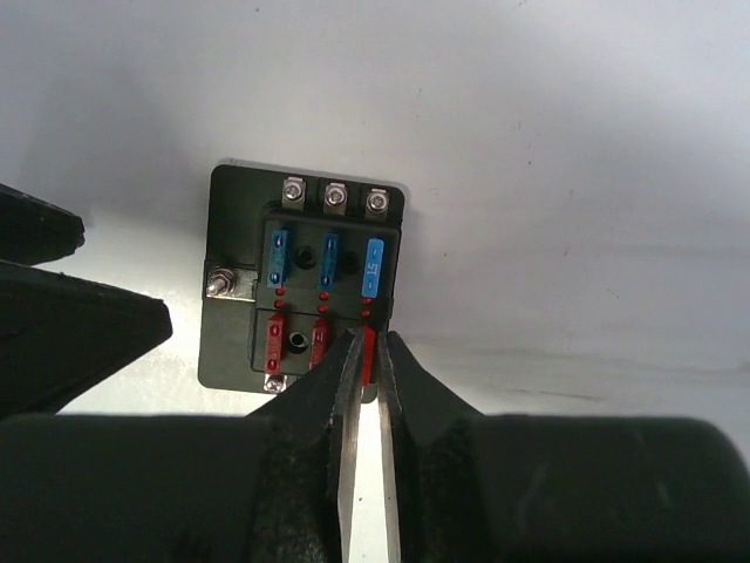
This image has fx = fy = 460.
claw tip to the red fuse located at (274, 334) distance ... 0.034 metres
